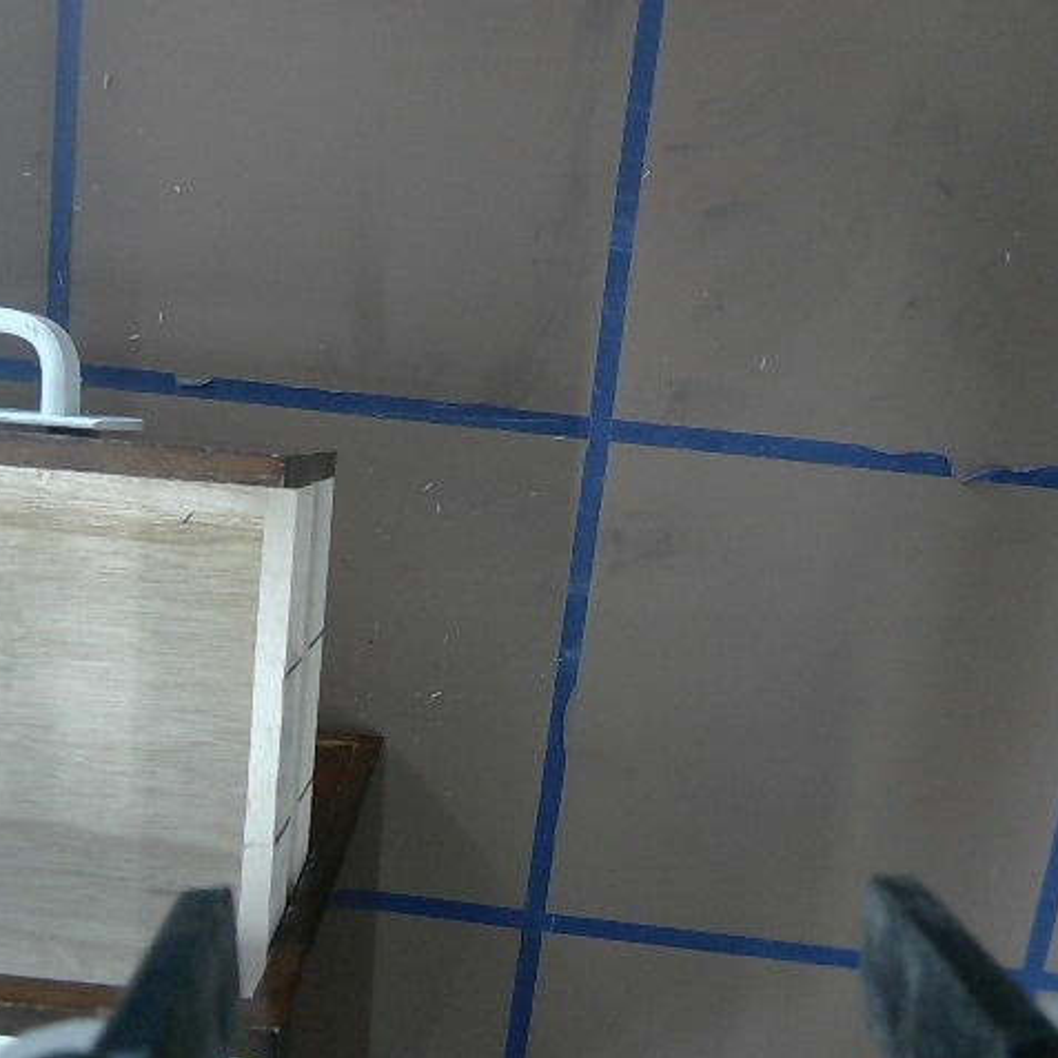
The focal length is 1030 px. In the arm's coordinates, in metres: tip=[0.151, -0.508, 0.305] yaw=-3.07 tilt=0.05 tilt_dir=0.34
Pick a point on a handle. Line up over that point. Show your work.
Handle: pixel (54, 349)
Going straight down, the gripper lands at: (531, 582)
Gap right in the image: about -0.139 m
Gap up in the image: about 0.098 m
Image right, in the arm's axes = (cos(yaw), sin(yaw)) = (cos(-3.07), sin(-3.07)) = (-0.997, -0.072)
Image up, in the arm's axes = (-sin(yaw), cos(yaw)) = (0.072, -0.997)
Move = gap right * image right + gap up * image up = -0.139 * (-0.997, -0.072) + 0.098 * (0.072, -0.997) = (0.146, -0.088) m
Goal = tip + move = (0.151, -0.508) + (0.146, -0.088) = (0.297, -0.596) m
Distance to move = sqrt(0.146^2 + (-0.088)^2) = 0.170 m
Lined up already (within 0.02 m)? 0.170 >= 0.02, so no
